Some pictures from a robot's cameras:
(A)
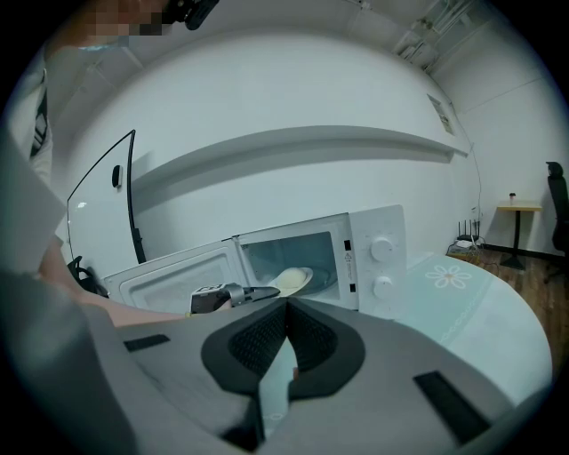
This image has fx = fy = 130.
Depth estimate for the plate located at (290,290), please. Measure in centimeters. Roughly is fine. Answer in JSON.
{"result_cm": 37}

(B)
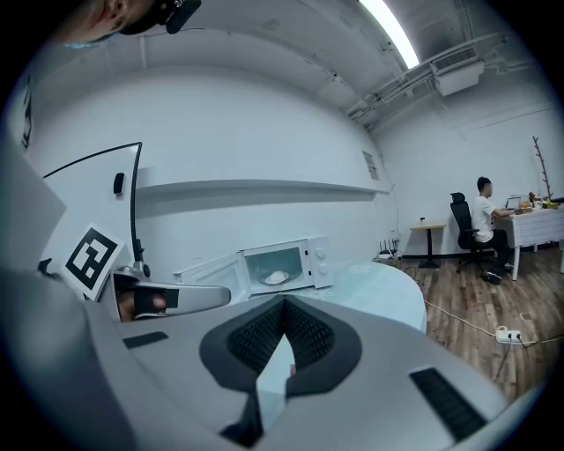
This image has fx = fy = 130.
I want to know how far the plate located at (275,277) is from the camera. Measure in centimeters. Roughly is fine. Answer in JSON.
{"result_cm": 67}

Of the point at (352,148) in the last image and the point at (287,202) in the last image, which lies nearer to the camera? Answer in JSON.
{"result": "point at (287,202) in the last image"}

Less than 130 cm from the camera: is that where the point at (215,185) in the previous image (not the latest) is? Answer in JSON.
{"result": true}

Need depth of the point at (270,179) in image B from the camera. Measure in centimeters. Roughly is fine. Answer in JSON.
{"result_cm": 102}

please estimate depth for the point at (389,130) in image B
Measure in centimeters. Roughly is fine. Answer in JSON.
{"result_cm": 211}

